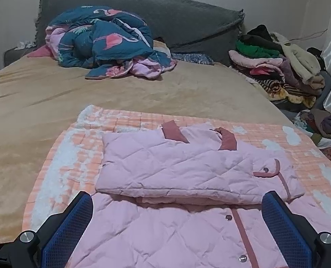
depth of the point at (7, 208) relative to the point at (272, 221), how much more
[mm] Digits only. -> 230
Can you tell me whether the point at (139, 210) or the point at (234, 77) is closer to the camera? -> point at (139, 210)
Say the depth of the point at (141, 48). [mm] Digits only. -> 1164
